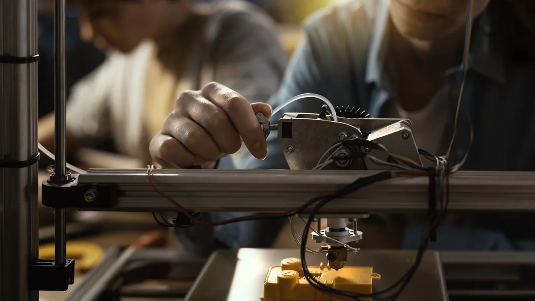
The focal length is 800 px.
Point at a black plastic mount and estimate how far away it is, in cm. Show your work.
Position in the image: (79, 195)
Endpoints: (42, 194), (118, 196)
Apparent size = sqrt((118 - 42)^2 + (196 - 194)^2) = 76 px
Physical size: about 6.0 cm
Distance = focal length * physical size / apparent size = 800 * 6.0 / 76 = 63.2 cm
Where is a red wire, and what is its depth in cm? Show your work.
Position in the image: (230, 220)
Endpoints: (155, 191), (331, 195)
Apparent size = sqrt((331 - 155)^2 + (195 - 191)^2) = 176 px
Physical size: about 13.7 cm
Distance = focal length * physical size / apparent size = 800 * 13.7 / 176 = 62.3 cm
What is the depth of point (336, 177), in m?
0.612
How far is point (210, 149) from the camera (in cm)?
70.5
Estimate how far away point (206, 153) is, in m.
0.705
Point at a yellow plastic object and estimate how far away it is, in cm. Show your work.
Position in the image: (77, 253)
Endpoints: (39, 249), (102, 256)
Apparent size = sqrt((102 - 39)^2 + (256 - 249)^2) = 63 px
Physical size: about 9.4 cm
Distance = focal length * physical size / apparent size = 800 * 9.4 / 63 = 119.4 cm
